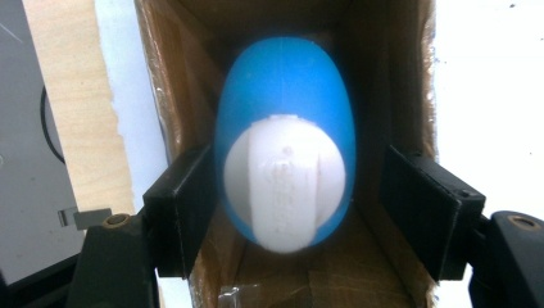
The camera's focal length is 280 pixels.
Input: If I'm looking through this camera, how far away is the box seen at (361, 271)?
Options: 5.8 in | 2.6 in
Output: 5.8 in
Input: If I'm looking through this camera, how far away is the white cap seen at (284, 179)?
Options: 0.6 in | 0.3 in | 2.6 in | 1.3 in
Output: 2.6 in
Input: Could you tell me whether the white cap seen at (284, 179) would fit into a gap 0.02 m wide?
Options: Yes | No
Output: No
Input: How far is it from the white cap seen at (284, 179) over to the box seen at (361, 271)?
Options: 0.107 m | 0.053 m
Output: 0.107 m
